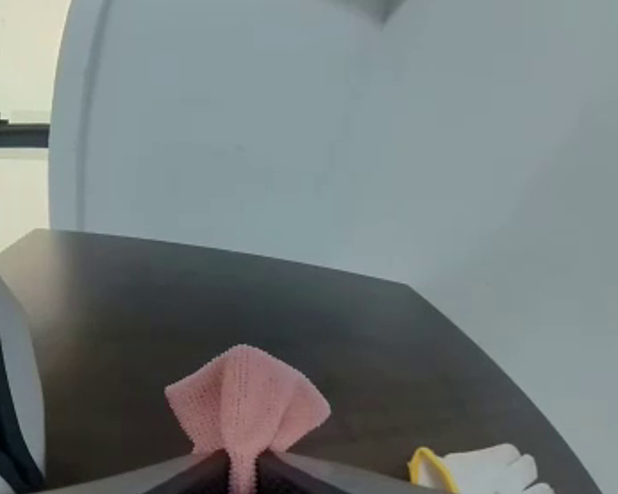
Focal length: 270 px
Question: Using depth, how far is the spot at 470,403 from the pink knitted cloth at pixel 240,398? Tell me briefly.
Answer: That's roughly 13.0 inches.

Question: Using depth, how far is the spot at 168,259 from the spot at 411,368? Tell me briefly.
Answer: That's roughly 14.9 inches.

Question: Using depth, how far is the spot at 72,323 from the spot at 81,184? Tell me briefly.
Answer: That's roughly 37.1 inches.

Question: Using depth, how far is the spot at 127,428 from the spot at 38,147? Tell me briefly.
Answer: That's roughly 67.2 inches.

